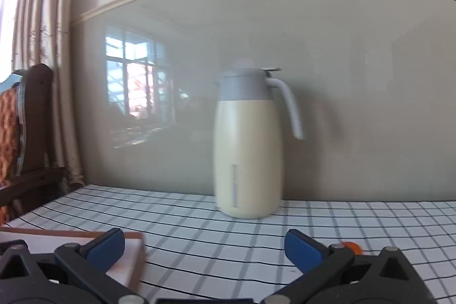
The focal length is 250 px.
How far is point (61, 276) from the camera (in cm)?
7.4
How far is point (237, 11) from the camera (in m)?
0.498
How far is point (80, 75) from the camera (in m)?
0.689
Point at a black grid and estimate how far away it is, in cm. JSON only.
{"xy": [204, 253], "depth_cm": 35.9}
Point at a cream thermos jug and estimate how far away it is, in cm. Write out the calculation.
Pixel: (247, 140)
Edges: (258, 68), (258, 217)
Size in pixels = 217 - 68 = 149 px
Physical size ≈ 27.1 cm
Depth = focal length × physical size / size in pixels = 250 × 27.1 / 149 = 45.5 cm
